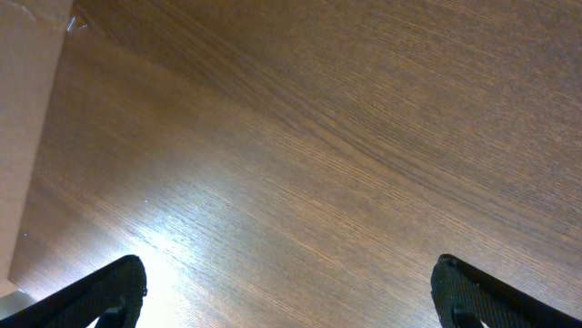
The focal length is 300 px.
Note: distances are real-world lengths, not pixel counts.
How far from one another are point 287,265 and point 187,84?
21.9cm

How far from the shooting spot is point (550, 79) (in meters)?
0.228

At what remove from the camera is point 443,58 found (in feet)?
0.808

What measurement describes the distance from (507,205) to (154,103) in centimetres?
36.1

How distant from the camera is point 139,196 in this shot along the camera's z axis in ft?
1.151

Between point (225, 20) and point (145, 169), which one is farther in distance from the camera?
point (145, 169)

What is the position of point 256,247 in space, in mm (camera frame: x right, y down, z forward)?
(-37, 88, 316)

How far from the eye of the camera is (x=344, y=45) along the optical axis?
0.874 ft

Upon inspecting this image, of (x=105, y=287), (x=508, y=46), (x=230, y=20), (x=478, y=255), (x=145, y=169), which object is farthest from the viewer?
(x=145, y=169)

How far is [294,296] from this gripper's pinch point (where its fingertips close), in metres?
0.241

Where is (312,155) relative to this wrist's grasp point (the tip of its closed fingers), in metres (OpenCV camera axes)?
(0.021, -0.043, 0.192)

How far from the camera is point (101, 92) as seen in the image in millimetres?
347

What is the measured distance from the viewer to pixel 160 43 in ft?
1.040

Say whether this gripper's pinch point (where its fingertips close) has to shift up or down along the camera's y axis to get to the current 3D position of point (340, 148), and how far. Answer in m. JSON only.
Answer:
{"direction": "up", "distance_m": 0.050}

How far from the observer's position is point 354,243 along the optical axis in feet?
0.940

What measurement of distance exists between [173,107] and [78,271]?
272mm

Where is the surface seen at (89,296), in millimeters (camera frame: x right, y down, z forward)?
(-48, 31, 70)

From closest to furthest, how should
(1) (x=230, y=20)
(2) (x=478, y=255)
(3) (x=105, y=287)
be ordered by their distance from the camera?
(3) (x=105, y=287) < (2) (x=478, y=255) < (1) (x=230, y=20)

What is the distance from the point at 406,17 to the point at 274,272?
0.274 m

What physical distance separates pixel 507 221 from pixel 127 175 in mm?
395

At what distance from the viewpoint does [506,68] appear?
0.770 ft

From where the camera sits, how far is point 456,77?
245mm

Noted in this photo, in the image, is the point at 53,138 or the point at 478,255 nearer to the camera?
the point at 478,255

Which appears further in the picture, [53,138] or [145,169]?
[53,138]

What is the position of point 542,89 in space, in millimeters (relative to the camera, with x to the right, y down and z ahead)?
(197, -59, 230)

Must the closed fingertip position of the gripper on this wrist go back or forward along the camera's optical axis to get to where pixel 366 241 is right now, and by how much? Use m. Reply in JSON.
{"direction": "forward", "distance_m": 0.188}

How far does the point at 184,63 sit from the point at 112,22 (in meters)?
0.105
